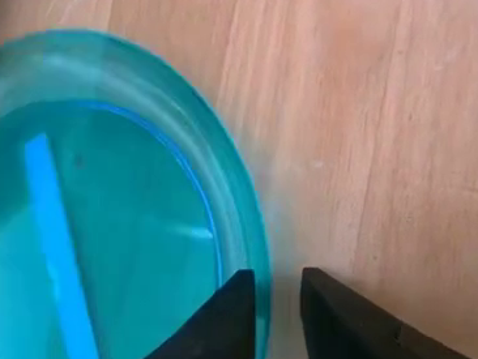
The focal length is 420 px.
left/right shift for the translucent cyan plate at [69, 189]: 6 centimeters to the left
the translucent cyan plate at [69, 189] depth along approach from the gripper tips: 3 centimeters
